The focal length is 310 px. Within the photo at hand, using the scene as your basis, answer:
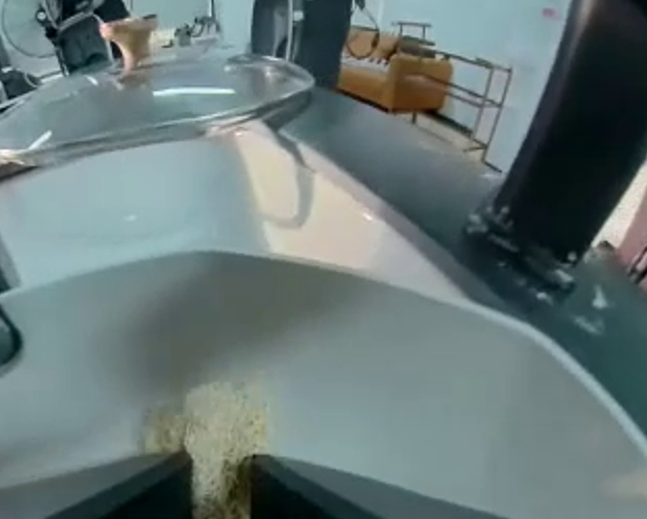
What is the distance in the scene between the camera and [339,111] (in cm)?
24.0

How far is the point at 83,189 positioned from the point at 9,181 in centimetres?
6.0

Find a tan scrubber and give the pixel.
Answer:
(214, 493)

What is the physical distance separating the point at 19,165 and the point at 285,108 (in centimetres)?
20.3

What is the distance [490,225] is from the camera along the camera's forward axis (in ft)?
0.431

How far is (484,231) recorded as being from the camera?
0.434 feet

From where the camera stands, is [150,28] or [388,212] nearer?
[388,212]

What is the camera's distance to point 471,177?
180 millimetres

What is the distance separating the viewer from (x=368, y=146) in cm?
19.4

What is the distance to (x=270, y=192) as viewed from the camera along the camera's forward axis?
20.7cm

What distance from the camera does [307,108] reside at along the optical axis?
23.8 cm

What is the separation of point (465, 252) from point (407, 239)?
25mm

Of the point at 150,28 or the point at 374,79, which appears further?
the point at 374,79

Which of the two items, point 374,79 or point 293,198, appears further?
point 374,79

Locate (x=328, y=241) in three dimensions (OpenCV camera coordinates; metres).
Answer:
(0.003, -0.010, 0.175)

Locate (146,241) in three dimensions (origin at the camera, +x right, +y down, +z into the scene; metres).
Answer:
(-0.139, -0.017, 0.223)

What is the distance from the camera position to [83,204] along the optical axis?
19.3 cm

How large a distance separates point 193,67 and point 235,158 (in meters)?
0.143
